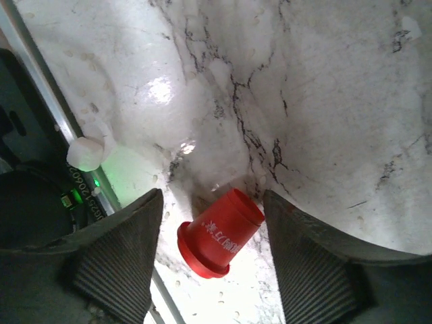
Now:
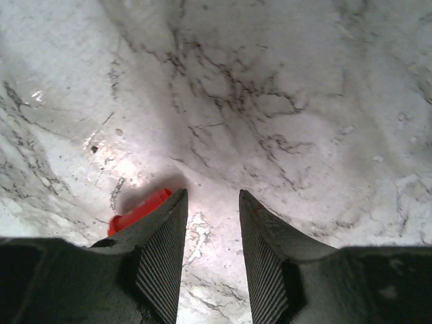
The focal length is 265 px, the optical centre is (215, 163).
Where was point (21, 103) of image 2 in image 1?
[280, 162]
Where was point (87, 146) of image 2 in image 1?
hidden
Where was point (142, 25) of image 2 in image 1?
out of view
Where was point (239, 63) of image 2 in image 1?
out of view
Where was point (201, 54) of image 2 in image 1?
out of view
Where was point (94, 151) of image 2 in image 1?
hidden
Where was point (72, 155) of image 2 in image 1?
hidden
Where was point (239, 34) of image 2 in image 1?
out of view
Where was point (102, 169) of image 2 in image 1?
hidden
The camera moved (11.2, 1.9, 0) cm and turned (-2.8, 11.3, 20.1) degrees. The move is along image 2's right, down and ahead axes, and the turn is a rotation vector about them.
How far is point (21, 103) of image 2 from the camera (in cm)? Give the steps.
Match in image 1: (280, 162)
Lens distortion: small
Without the rotation = (280, 162) rotated by (2.8, -11.3, -20.1) degrees = (221, 137)
Parallax in x = 221 - 21 = 200 px
Pixels from centre = 221 - 215 = 6 px
Depth = (focal length * move right - pixels from centre * move ahead) / parallax = (265 * 11.2 - 6 * 0) / 200 = (2968 - 0) / 200 = 2968 / 200 = 14.8 cm
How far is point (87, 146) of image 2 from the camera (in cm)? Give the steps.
Match in image 1: hidden, so can't triangulate
Depth: about 15.9 cm
